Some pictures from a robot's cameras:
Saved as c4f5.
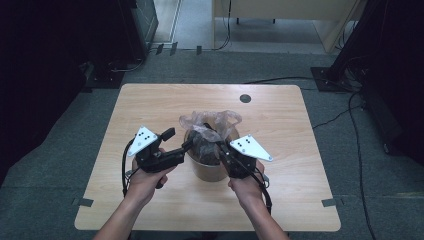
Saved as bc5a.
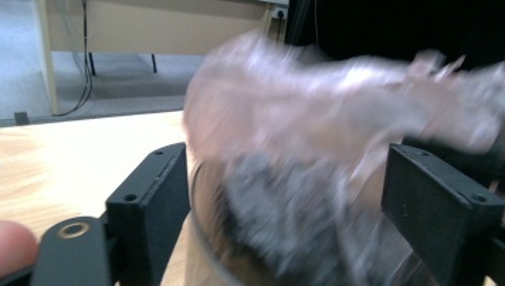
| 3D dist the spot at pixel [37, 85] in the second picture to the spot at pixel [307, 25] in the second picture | 1.48 metres. |
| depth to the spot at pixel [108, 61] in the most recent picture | 2.17 metres. |
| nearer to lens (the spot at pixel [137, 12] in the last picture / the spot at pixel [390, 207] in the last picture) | The spot at pixel [390, 207] in the last picture. |
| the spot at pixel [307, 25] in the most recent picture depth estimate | 1.32 metres. |
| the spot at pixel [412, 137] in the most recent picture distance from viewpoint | 0.15 metres. |
